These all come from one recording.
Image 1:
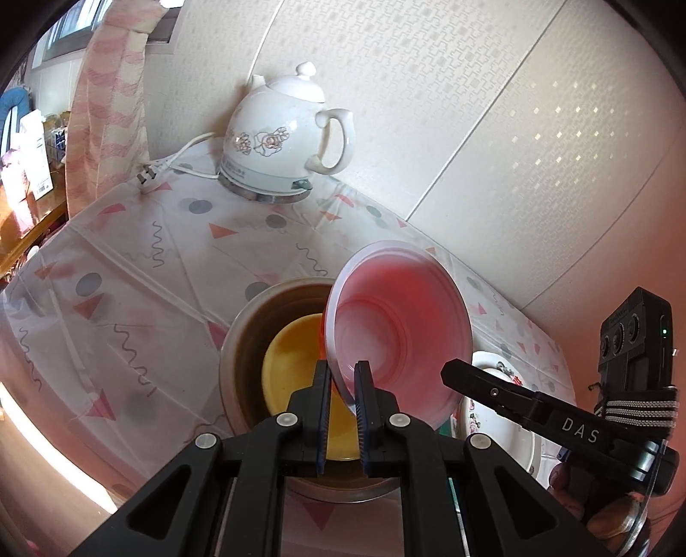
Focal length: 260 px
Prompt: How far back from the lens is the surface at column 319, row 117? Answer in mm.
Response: Approximately 271 mm

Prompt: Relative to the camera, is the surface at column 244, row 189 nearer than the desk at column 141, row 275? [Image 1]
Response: No

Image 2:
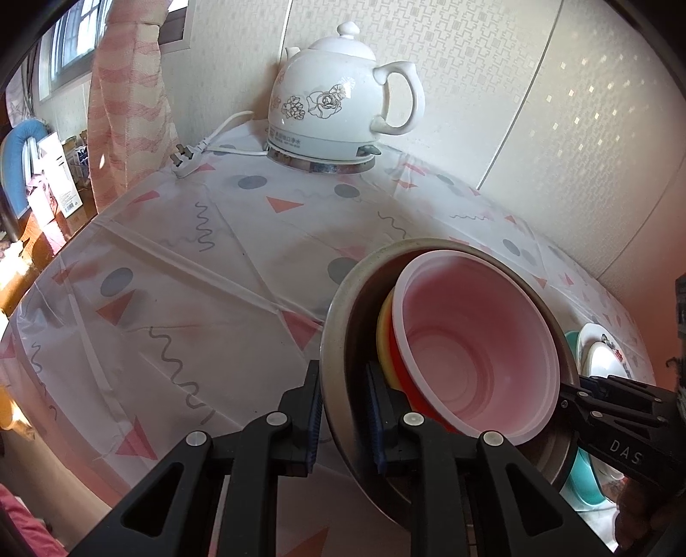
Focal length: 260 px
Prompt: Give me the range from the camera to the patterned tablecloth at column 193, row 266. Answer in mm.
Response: Approximately 171 mm

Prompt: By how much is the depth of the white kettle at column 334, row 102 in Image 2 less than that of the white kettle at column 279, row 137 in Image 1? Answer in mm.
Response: 50 mm

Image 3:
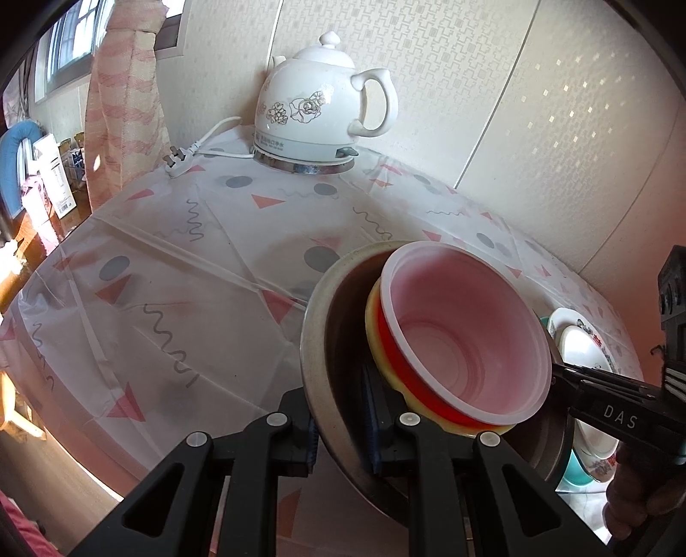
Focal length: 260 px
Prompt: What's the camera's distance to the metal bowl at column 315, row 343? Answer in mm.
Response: Approximately 102 mm

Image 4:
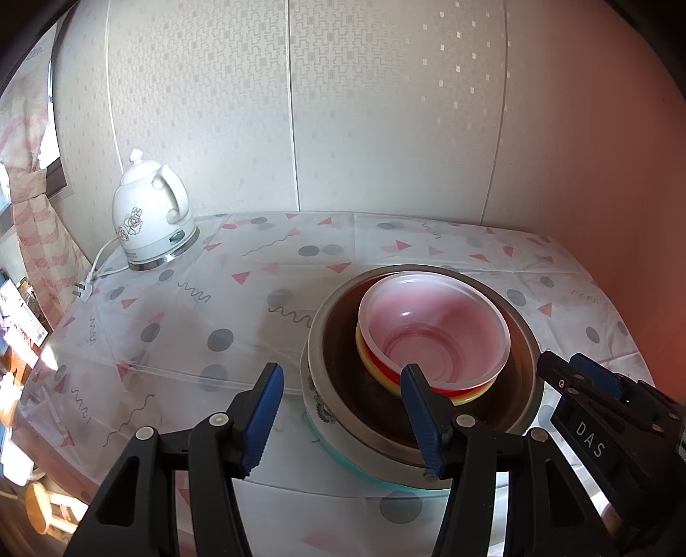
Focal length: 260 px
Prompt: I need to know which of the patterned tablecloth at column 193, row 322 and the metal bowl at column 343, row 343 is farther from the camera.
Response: The patterned tablecloth

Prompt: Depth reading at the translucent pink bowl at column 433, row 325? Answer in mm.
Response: Approximately 231 mm

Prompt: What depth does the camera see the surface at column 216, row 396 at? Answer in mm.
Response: Approximately 210 mm

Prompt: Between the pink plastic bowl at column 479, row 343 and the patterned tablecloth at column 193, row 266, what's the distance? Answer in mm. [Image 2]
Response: Approximately 212 mm

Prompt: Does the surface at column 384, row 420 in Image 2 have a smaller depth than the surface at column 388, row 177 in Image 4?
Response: Yes

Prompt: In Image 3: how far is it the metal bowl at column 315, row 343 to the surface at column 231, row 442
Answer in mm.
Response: Approximately 50 mm

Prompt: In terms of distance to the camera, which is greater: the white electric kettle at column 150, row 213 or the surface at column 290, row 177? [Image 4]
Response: The surface at column 290, row 177

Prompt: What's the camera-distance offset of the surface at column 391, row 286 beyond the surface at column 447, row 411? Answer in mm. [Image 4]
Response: Approximately 130 mm

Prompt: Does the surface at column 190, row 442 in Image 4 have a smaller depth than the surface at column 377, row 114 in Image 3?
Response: Yes

